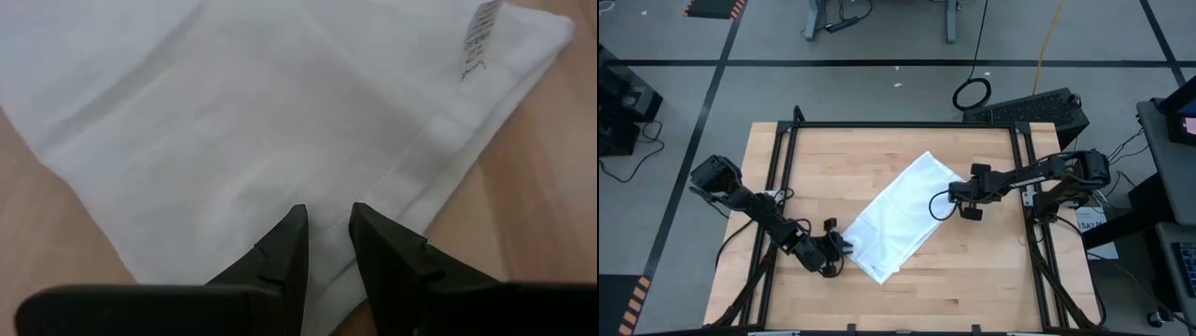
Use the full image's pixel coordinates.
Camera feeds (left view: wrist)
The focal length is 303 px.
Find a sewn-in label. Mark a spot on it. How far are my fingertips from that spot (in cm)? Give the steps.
Where the fingertips would meet: at (328, 224), depth ~ 11.0 cm
Sewn-in label: at (481, 38), depth ~ 13.2 cm
Forward = object depth - fingertip depth = 13.2 - 11.0 = 2.2 cm
Right of the fingertips ~ 7.0 cm
Down from the fingertips ~ -7.8 cm
Distance = sqrt(forward**2 + right**2 + down**2) = sqrt(2.2**2 + 7.0**2 + (-7.8)**2) = 10.7 cm
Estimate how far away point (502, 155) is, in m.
0.112
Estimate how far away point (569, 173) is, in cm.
10.8
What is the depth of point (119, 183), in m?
0.113
